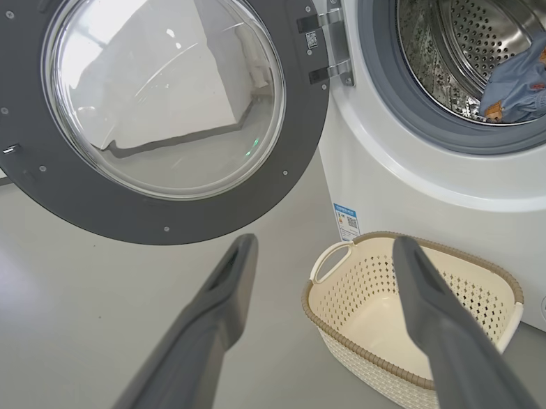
Input: Which lies at the greater depth: the surface at column 491, row 37 or the surface at column 46, row 88?
Output: the surface at column 491, row 37
Input: How much distance separates the camera from the surface at column 252, row 363? Give it in millimeters.
Output: 603 mm
Input: Find the distance between the surface at column 458, row 3 and the camera. Give it in millimeters.
Output: 563 mm
Input: Nearer to camera: the surface at column 185, row 251, or the surface at column 436, row 250?
Output: the surface at column 436, row 250
Input: dist the surface at column 252, row 363 to the surface at column 232, row 41? Give it in millimeters.
Output: 505 mm
Input: i need the depth for the surface at column 232, row 41
Give it in millimeters.
Output: 413 mm
